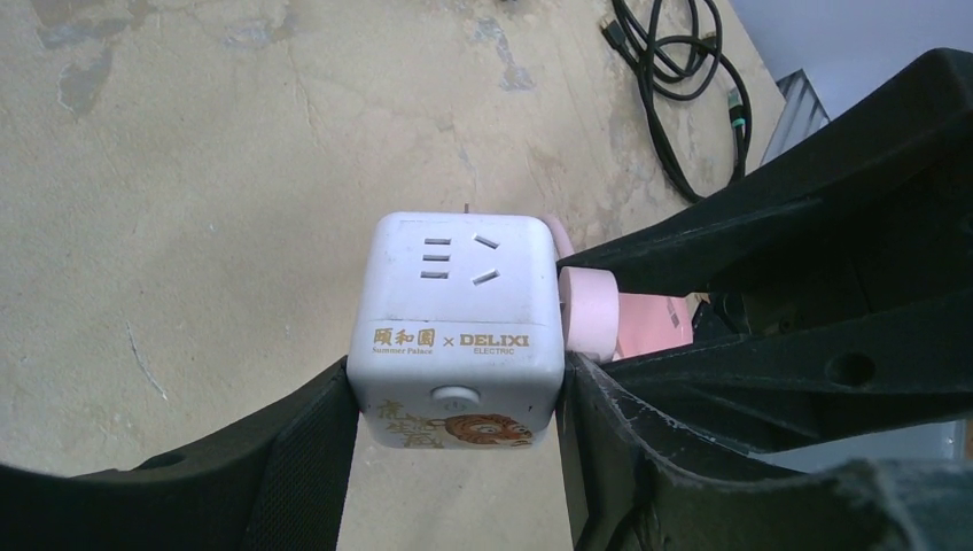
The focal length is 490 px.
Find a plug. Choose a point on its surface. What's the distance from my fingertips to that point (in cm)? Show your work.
Where the fingertips would meet: pixel (467, 360), depth ≈ 14.8 cm
Plug: pixel (457, 339), depth ≈ 12.5 cm
Forward = object depth - fingertip depth = 12.5 - 14.8 = -2.3 cm
Right of the fingertips ≈ -0.1 cm
Down from the fingertips ≈ -0.9 cm
Distance = sqrt(forward^2 + right^2 + down^2) = sqrt((-2.3)^2 + (-0.1)^2 + (-0.9)^2) = 2.5 cm
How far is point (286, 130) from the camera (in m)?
0.253
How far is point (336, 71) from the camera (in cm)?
27.4
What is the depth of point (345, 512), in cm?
24.0
